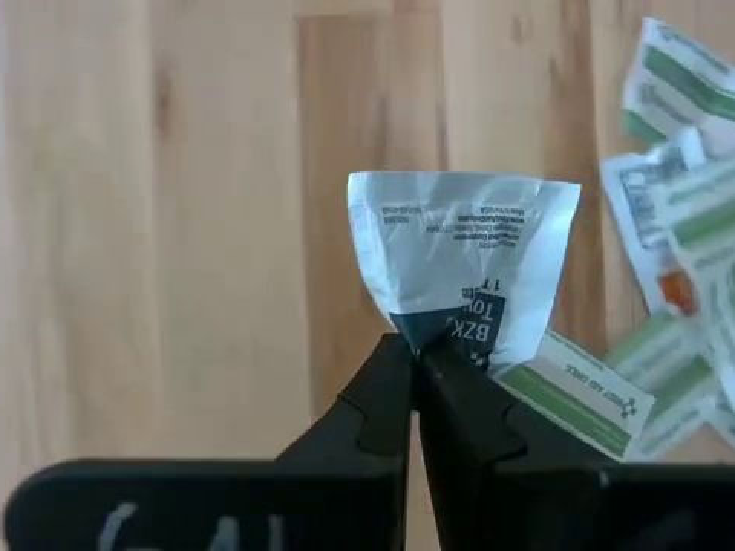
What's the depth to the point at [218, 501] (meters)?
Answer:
0.034 m
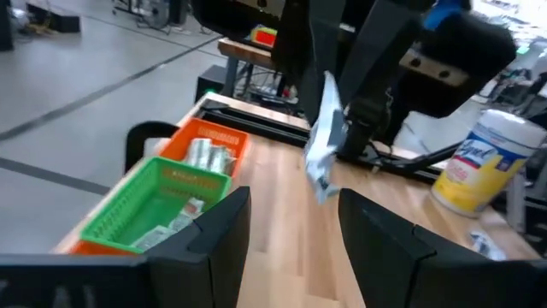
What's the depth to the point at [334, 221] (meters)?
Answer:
0.455 m
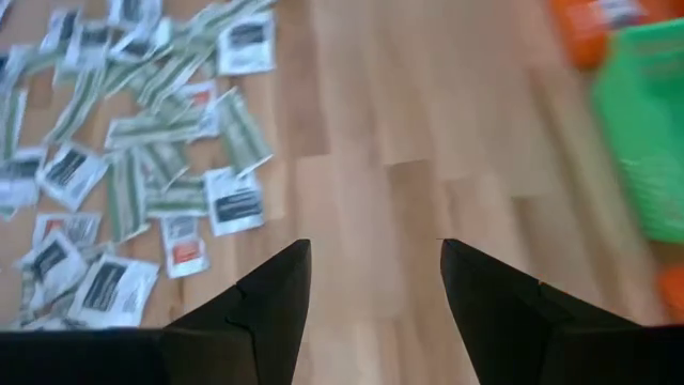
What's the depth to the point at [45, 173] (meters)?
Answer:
0.314 m
